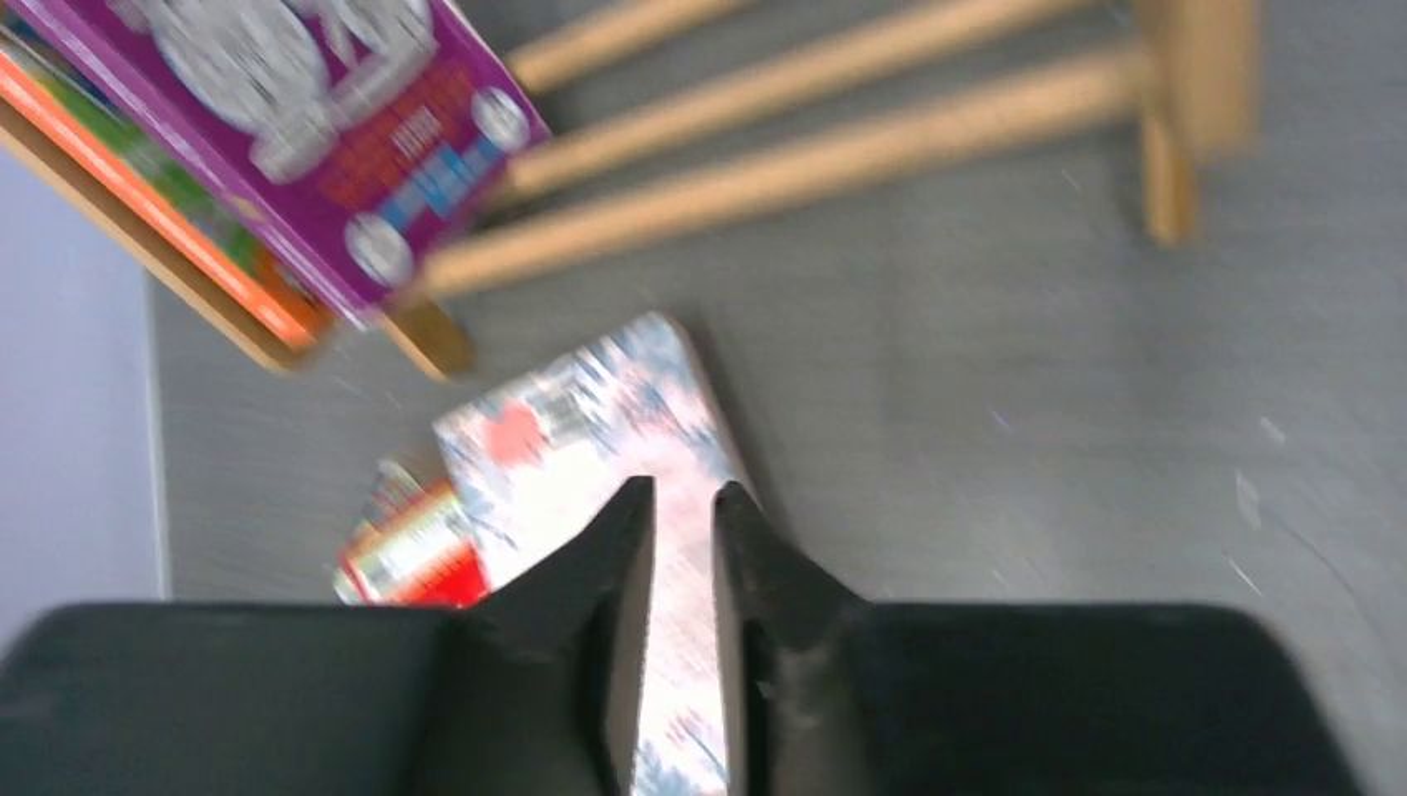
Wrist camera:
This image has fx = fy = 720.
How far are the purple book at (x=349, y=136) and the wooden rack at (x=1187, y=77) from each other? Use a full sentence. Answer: From the purple book at (x=349, y=136) to the wooden rack at (x=1187, y=77) it is 0.260 metres.
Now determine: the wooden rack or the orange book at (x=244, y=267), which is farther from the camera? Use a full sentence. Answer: Depth comparison of the wooden rack and the orange book at (x=244, y=267): the farther is the orange book.
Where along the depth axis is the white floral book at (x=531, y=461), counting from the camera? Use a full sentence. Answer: The white floral book at (x=531, y=461) has a depth from the camera of 0.327 metres.
